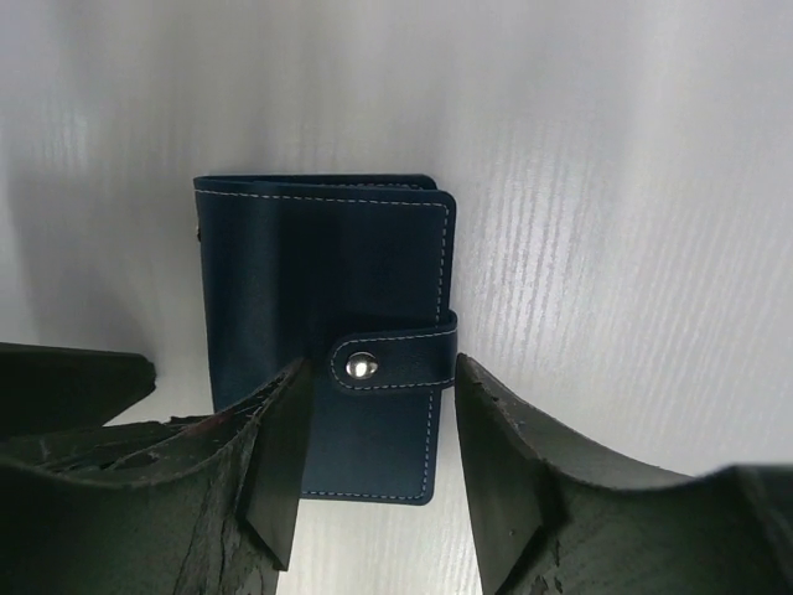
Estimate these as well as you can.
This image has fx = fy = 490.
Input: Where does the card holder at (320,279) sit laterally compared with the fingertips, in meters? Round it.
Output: 0.02 m to the left
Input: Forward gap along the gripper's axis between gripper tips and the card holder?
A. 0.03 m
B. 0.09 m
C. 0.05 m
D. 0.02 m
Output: D
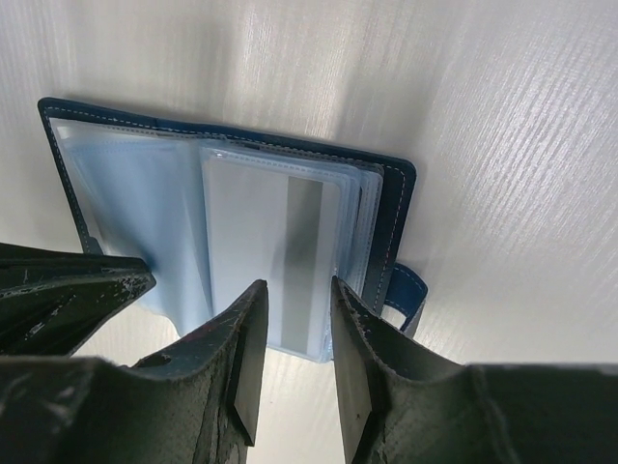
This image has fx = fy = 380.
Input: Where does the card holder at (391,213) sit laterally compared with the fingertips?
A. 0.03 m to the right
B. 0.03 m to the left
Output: A
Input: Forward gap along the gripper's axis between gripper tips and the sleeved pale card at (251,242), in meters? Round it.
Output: 0.02 m
